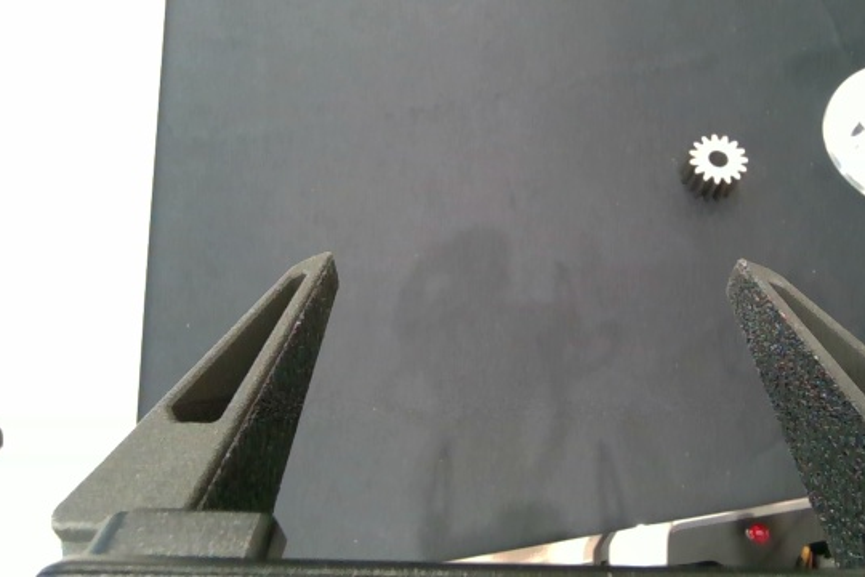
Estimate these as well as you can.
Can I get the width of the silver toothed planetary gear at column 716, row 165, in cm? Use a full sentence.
In reality, the silver toothed planetary gear at column 716, row 165 is 4.1 centimetres wide.
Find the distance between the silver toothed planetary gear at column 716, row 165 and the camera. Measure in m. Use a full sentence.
The silver toothed planetary gear at column 716, row 165 has a depth from the camera of 0.400 metres.
